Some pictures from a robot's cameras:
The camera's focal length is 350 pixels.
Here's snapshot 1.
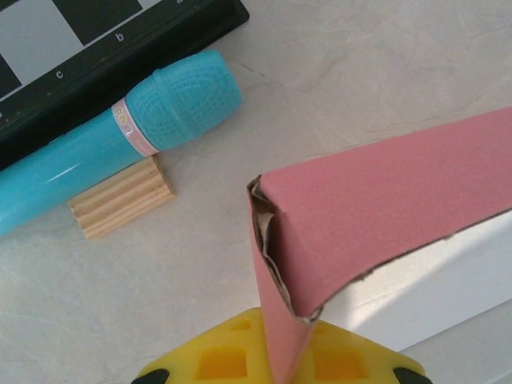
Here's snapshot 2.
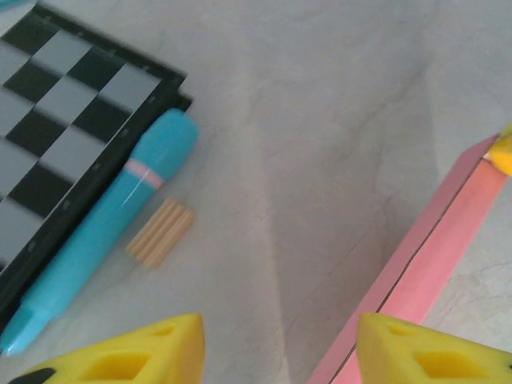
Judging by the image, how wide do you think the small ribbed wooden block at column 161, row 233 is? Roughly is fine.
3 centimeters
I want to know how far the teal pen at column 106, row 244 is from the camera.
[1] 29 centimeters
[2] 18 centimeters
[1]
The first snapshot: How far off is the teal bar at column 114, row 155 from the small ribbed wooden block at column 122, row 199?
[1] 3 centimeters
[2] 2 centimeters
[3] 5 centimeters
[1]
